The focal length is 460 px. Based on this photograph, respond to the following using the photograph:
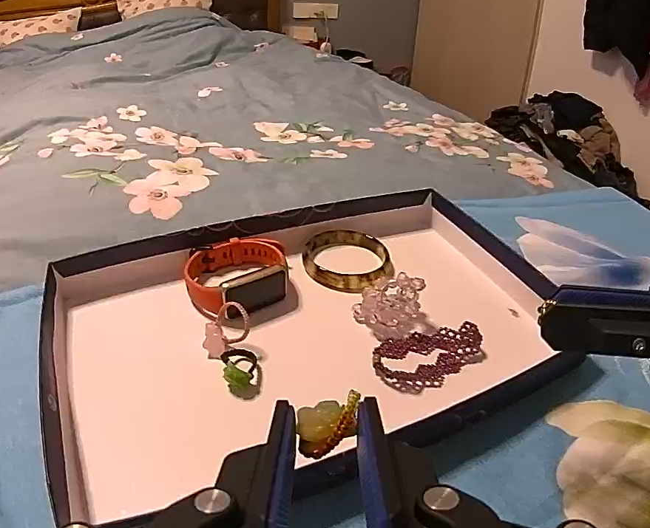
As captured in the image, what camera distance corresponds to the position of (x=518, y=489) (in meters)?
0.184

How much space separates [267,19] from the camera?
2.016 m

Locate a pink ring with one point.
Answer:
(225, 331)

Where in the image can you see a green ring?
[239,371]

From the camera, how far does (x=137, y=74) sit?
3.935 ft

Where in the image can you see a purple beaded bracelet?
(427,357)

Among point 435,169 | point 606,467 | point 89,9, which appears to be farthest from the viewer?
point 89,9

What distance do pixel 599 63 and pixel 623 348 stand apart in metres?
1.843

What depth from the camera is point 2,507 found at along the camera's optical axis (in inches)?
5.83

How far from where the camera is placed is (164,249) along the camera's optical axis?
29.1cm

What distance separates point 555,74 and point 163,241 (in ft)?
6.395

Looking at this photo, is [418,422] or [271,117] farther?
[271,117]

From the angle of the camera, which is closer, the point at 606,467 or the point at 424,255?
the point at 606,467

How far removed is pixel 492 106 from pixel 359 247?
6.789 feet

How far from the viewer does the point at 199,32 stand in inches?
62.89

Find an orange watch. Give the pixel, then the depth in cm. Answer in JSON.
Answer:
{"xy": [238, 283], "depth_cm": 25.8}

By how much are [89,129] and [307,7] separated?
6.197 ft

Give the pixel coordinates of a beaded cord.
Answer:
[316,423]

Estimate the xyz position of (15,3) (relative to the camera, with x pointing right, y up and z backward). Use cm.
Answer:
(-137.8, 121.0, -144.0)

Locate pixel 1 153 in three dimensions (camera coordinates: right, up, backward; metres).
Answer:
(-0.532, 0.194, -0.598)

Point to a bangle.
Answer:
(347, 261)

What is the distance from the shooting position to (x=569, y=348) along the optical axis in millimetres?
154

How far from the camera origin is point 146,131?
2.428 ft
